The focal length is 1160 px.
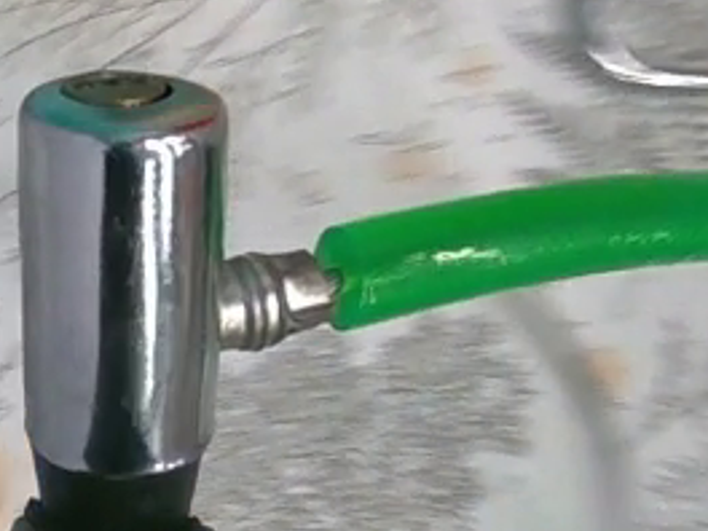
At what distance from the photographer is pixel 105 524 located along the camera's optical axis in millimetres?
122

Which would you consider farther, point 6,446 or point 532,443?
point 532,443

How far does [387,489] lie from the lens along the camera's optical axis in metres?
0.31

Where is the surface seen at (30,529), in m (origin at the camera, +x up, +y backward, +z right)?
(-0.030, -0.126, -0.037)

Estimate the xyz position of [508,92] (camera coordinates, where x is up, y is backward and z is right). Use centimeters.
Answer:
(4.6, -33.0, 3.9)

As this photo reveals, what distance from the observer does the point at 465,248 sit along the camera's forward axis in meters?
0.14

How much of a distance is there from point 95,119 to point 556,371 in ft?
0.80

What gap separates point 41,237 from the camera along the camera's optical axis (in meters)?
0.11

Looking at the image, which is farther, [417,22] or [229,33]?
[417,22]

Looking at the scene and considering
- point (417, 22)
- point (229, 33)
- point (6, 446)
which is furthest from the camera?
point (417, 22)

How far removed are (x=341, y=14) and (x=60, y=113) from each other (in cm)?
21.0

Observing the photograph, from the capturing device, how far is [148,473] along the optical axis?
0.12m

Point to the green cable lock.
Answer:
(658, 234)

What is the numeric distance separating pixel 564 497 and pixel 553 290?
0.188 ft

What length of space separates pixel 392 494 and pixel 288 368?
1.78 inches

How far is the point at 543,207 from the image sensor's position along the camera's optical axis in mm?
151

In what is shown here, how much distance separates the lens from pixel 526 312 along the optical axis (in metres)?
0.33

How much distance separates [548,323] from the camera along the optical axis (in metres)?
0.33
